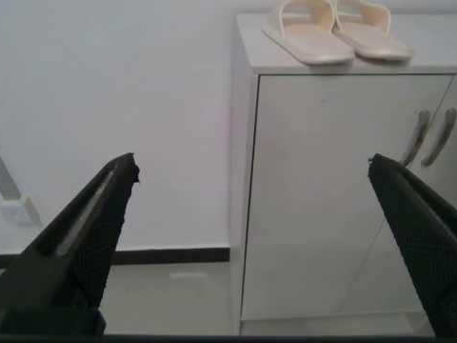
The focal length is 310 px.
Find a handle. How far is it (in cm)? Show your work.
Pixel: (451, 114)
Edge pixels: (427, 166), (455, 109)
Size in the image = √((455 - 427)² + (166 - 109)²) = 64 px
Actual size ≈ 8.1 cm
Depth = focal length · actual size / size in the image = 310 · 8.1 / 64 = 39.2 cm
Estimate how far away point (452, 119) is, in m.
0.37
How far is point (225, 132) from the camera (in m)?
0.64
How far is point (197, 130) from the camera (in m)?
0.63
